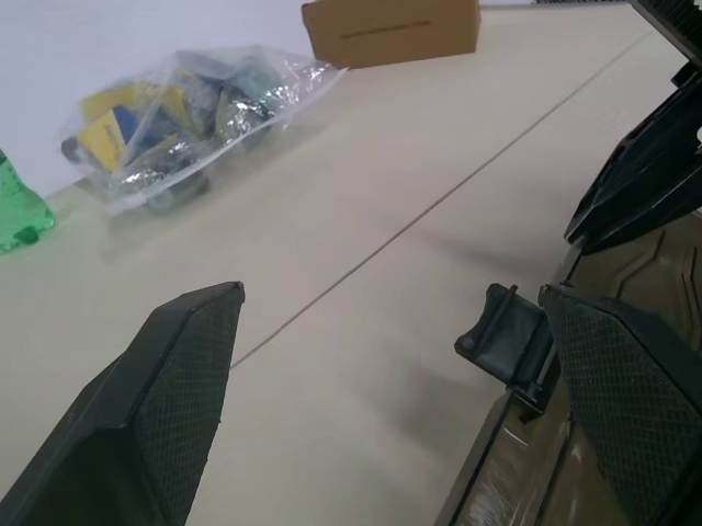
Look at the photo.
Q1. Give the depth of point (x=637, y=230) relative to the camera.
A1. 0.145 m

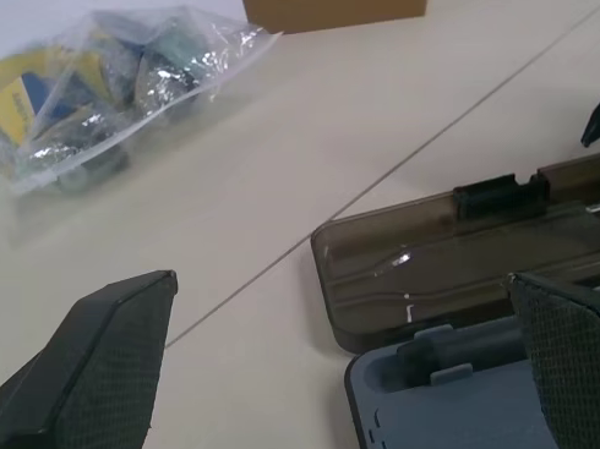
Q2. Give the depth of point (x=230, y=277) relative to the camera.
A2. 0.277 m

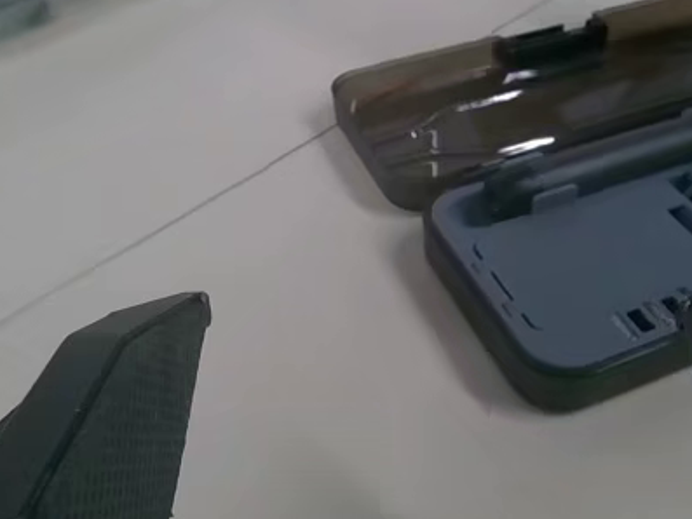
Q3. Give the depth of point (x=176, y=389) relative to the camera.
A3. 0.091 m

